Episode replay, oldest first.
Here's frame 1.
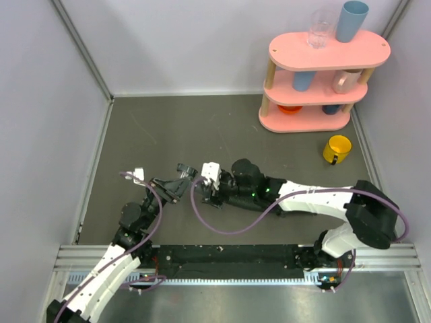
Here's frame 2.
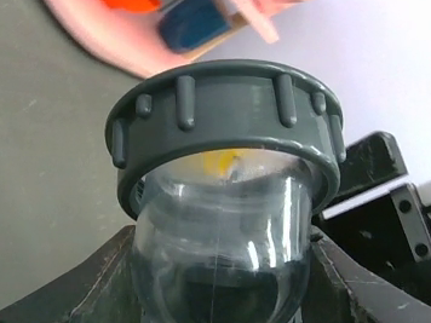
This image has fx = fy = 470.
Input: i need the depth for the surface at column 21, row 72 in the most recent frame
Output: ~44.5 centimeters.
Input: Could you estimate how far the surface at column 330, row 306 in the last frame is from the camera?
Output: ~10.8 centimeters.
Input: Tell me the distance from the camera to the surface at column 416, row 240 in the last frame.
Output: ~20.4 centimeters.
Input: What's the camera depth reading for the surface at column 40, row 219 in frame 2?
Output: ~37.4 centimeters.
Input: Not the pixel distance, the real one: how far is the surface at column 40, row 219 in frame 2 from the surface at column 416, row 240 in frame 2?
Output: ~28.3 centimeters.
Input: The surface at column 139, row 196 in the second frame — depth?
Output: ~11.8 centimeters.
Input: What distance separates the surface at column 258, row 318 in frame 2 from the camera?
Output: ~11.4 centimeters.
